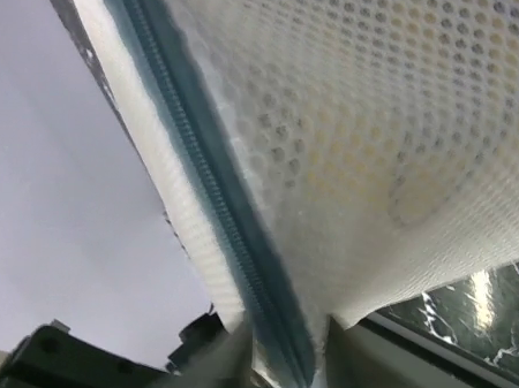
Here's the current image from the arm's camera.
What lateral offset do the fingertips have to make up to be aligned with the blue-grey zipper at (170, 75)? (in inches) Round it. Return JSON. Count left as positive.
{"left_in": 1}
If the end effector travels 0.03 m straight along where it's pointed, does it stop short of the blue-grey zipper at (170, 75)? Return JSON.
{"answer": false}
